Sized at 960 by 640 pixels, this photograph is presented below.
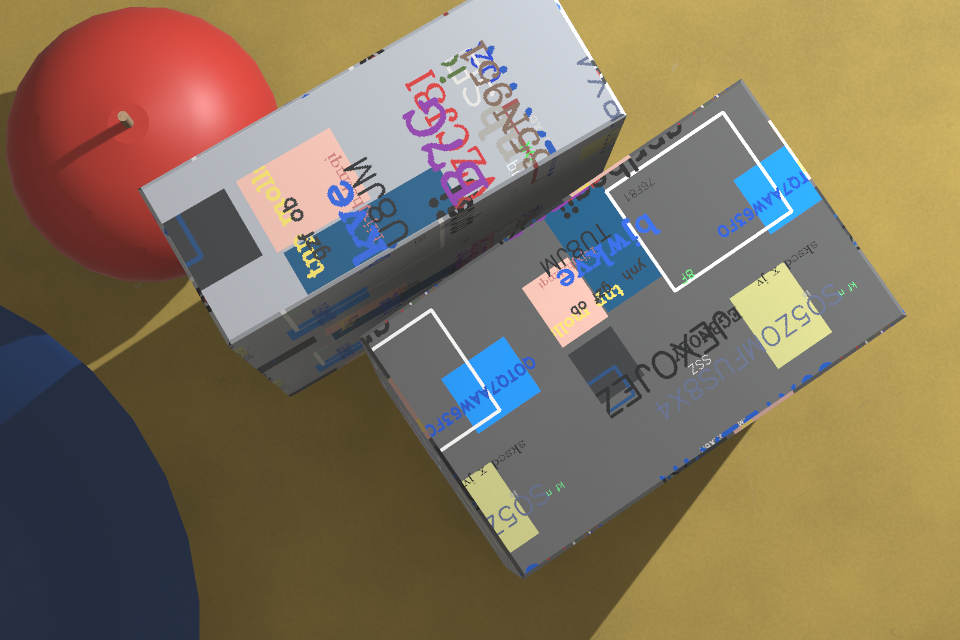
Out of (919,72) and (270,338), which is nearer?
(270,338)

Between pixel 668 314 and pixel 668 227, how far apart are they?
0.059 feet

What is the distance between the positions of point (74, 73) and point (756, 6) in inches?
7.53

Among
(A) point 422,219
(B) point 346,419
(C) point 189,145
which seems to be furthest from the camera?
(B) point 346,419

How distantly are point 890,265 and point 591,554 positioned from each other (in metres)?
0.114

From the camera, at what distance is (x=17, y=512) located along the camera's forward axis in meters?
0.638

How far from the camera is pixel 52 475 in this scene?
633 millimetres

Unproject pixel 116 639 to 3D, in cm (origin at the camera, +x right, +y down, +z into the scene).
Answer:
(-9.6, 8.4, 62.7)

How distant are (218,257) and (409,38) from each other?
0.058 meters

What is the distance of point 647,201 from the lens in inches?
19.29

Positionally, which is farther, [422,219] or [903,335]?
[903,335]

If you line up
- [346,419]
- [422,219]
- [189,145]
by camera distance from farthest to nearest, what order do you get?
[346,419], [189,145], [422,219]

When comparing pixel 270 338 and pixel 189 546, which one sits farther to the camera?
pixel 189 546

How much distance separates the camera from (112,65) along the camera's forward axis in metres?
0.589

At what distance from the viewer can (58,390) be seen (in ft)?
2.048

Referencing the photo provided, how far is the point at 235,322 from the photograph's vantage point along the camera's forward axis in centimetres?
46.5

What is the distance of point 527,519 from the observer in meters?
0.484

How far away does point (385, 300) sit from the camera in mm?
546

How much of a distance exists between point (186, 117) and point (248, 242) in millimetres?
129

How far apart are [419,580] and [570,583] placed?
41 millimetres

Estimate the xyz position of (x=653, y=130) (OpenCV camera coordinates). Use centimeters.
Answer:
(4.8, -5.2, 65.3)

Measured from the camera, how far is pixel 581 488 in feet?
1.590

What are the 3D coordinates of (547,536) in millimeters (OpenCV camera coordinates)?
(14, 44, 484)
